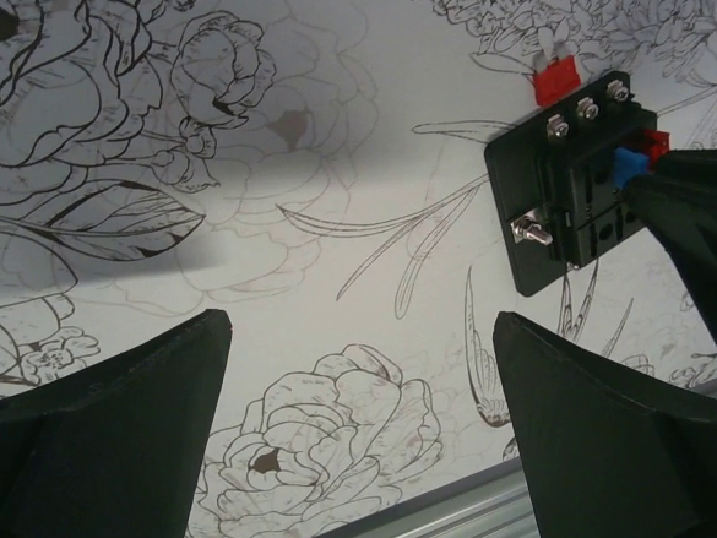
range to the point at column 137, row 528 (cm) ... 9.1
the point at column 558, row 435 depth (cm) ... 10.1
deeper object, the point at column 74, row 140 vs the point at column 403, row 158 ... point at column 403, row 158
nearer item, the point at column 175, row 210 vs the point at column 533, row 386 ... point at column 533, row 386
